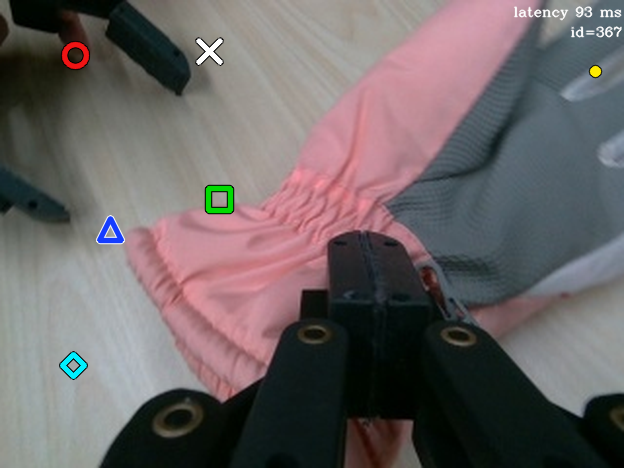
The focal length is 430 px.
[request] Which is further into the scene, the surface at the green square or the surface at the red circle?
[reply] The surface at the red circle.
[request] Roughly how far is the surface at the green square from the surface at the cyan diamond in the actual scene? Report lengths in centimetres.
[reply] 8.1 cm.
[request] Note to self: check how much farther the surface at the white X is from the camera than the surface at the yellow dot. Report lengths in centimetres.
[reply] 4.3 cm.
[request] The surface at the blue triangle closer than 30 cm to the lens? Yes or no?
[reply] Yes.
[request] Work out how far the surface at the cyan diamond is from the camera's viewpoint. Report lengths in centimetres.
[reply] 15.3 cm.
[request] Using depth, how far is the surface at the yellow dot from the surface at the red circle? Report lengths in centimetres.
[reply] 26.3 cm.
